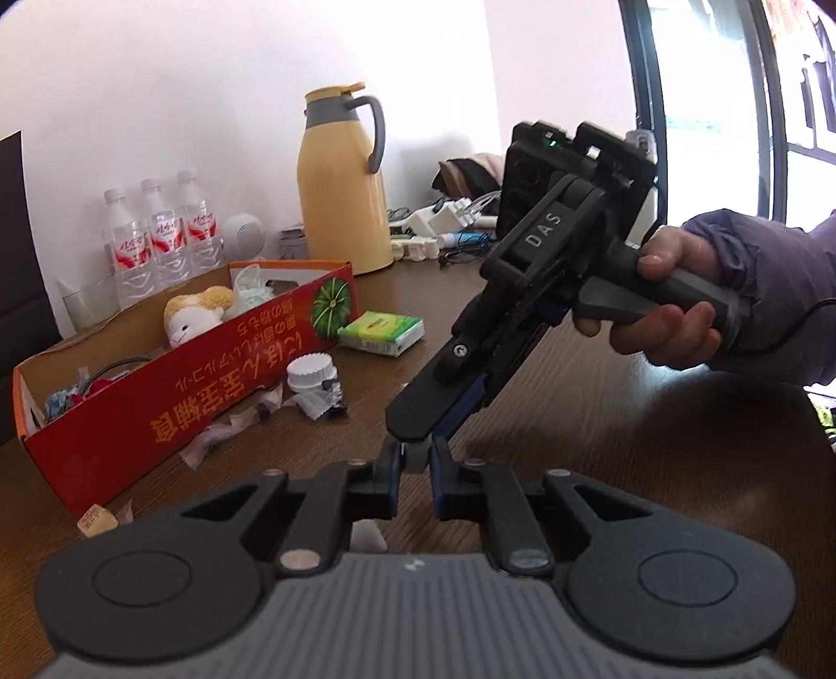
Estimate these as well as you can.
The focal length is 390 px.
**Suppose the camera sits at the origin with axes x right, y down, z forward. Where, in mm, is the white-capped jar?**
-81, 16, 294

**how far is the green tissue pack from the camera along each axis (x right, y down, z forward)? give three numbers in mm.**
-31, -17, 343

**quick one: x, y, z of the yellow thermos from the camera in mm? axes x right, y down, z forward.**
-111, -253, 544

